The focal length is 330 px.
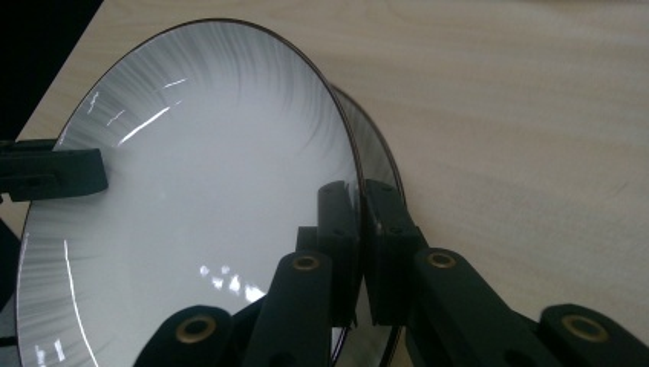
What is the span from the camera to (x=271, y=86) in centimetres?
16.5

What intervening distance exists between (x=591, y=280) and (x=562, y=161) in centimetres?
4.6

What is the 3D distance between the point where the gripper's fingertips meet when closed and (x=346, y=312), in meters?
0.041

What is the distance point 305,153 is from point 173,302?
10.7cm

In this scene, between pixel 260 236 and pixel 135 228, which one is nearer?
pixel 260 236

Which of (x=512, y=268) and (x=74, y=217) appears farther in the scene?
(x=74, y=217)

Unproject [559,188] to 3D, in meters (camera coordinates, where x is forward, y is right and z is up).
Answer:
(0.130, 0.093, -0.002)

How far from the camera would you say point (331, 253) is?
0.252 feet

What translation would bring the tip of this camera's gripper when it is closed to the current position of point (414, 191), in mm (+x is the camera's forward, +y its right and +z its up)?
(42, 33, 3)

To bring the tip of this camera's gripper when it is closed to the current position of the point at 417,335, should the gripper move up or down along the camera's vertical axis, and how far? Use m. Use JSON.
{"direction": "down", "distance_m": 0.026}

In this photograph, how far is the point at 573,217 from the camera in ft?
0.409

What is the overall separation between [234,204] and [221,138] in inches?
1.42

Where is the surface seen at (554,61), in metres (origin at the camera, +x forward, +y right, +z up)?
(0.147, 0.103, 0.054)

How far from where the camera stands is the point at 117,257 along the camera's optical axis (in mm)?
185

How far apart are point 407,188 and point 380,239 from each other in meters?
0.085

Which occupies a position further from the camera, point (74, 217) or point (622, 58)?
point (74, 217)

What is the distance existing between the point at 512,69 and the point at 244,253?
6.14 inches

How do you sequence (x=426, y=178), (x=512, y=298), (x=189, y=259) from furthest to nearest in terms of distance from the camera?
(x=189, y=259), (x=426, y=178), (x=512, y=298)

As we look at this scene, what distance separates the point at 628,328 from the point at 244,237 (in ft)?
0.506

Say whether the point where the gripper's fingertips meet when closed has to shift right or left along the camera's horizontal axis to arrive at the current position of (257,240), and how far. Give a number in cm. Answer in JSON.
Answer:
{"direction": "left", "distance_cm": 4.2}

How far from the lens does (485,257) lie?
133mm

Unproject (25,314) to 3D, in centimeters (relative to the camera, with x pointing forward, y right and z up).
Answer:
(16.9, -15.2, -6.7)

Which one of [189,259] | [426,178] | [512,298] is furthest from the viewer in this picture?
[189,259]

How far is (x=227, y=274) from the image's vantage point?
0.169m

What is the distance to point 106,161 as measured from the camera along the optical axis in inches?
7.35

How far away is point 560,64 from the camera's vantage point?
0.145m

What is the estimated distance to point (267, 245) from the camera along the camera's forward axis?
0.536ft
